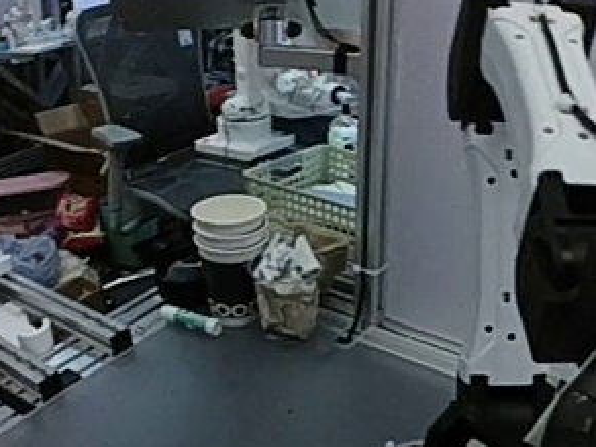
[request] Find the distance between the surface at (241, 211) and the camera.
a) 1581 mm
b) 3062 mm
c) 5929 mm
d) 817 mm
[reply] d) 817 mm
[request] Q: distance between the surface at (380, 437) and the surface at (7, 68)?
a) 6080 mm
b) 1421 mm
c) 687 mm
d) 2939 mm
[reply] d) 2939 mm
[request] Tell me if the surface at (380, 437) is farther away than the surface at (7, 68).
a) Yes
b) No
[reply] b) No
